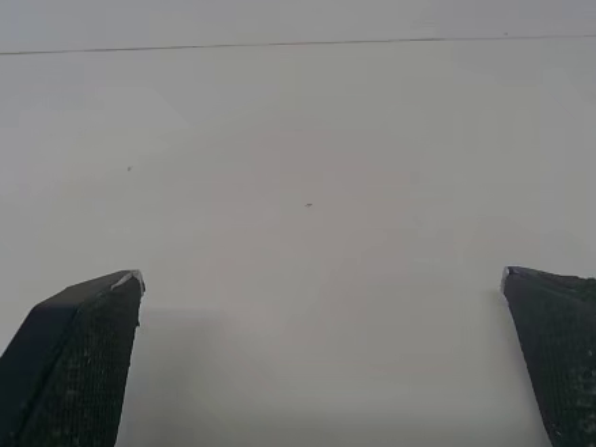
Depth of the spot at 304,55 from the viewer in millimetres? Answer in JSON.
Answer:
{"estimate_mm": 191}
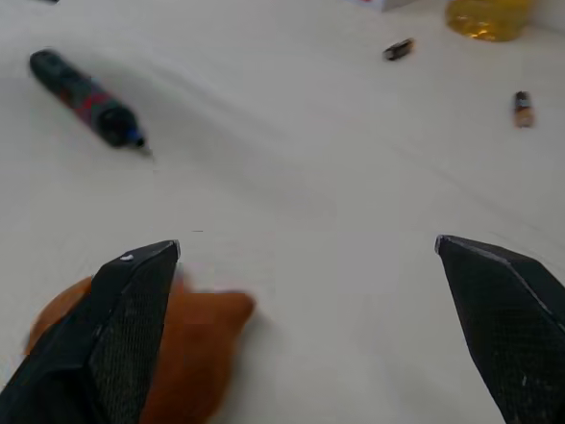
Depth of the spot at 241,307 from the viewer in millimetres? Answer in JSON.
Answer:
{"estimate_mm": 196}
